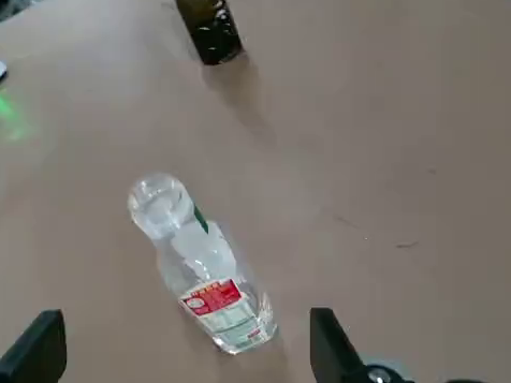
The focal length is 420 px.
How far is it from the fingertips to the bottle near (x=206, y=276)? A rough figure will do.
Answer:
0.15 m.
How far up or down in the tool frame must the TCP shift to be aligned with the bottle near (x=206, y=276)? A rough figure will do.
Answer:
Down 0.04 m.
